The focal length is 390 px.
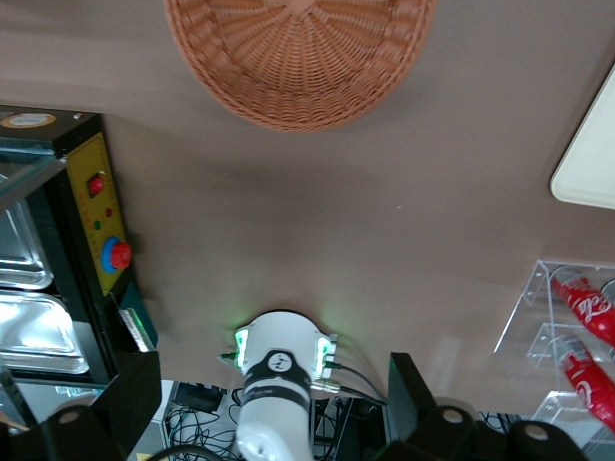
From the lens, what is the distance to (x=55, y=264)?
53.9 cm

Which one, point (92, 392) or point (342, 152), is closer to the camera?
point (342, 152)

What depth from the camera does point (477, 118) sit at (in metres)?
0.53

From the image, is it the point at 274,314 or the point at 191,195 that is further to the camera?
the point at 274,314

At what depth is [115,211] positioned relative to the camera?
0.60 meters

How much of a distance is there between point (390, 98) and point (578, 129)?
0.26 meters

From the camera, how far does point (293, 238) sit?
65.0cm

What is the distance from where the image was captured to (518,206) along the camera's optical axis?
0.60 meters

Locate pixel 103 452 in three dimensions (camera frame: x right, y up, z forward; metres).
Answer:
(-0.046, -0.050, 0.086)

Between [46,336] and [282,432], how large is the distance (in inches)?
17.05

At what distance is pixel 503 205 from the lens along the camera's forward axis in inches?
23.53

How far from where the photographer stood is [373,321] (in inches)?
29.37

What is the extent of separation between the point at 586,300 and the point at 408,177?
13.02 inches

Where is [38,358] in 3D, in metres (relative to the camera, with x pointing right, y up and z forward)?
(-0.478, -0.228, 0.682)

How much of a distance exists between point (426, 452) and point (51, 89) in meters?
0.63

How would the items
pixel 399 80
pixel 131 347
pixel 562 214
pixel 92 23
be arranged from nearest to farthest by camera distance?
pixel 399 80, pixel 92 23, pixel 562 214, pixel 131 347

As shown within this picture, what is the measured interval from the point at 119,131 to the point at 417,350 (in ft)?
2.19

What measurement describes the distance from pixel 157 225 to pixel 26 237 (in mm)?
180

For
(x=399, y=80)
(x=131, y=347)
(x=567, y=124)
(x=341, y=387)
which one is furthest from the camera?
(x=341, y=387)

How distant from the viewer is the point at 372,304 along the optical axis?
2.368ft

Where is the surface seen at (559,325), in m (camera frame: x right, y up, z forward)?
(0.429, -0.162, 0.655)

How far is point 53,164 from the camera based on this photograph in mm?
449

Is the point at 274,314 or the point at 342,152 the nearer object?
the point at 342,152
